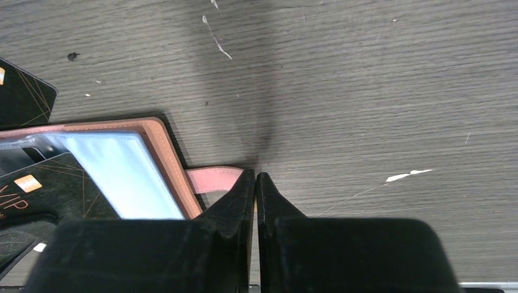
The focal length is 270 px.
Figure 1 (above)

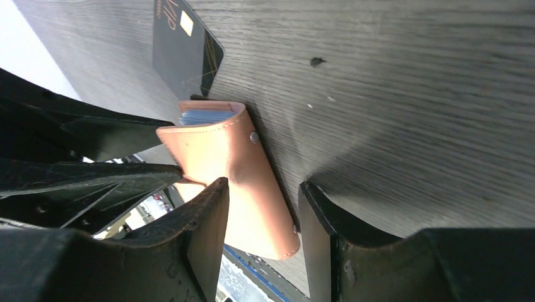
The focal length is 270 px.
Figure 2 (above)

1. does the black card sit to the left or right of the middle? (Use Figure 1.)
Left.
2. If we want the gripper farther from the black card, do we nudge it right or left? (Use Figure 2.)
Right.
